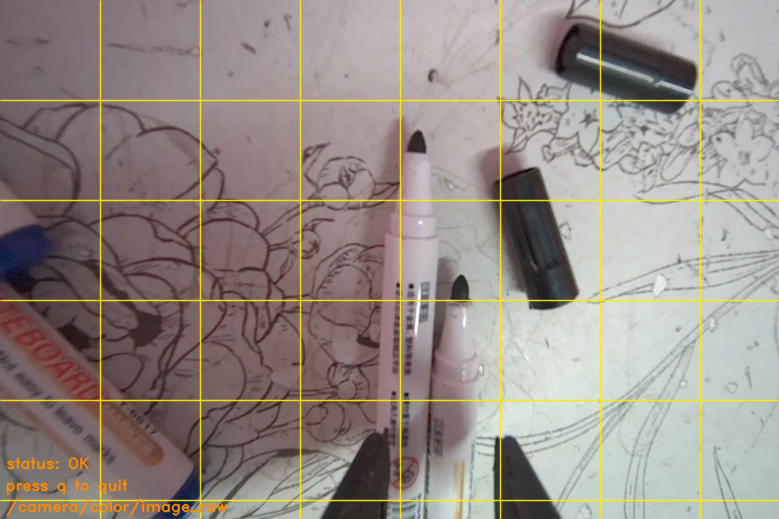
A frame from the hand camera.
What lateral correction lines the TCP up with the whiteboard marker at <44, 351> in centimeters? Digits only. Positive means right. -8.6
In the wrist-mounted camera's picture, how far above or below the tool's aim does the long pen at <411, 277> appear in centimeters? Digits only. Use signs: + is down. -3.4
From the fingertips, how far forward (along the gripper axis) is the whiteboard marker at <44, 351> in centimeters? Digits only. 0.8
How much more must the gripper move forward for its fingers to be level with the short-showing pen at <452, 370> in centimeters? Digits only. 1.7
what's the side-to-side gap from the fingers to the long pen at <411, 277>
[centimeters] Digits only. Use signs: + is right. -0.6
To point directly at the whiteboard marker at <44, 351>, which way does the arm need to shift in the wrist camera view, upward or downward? up
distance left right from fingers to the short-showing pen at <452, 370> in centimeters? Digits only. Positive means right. 0.4
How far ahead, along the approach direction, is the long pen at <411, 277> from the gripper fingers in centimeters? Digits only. 2.1
